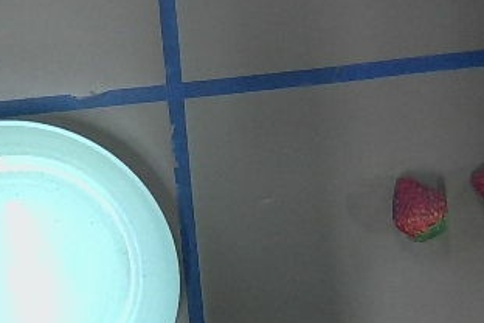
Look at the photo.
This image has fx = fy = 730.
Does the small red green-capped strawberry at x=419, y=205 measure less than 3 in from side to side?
yes
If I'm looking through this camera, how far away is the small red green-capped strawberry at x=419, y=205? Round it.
17 in
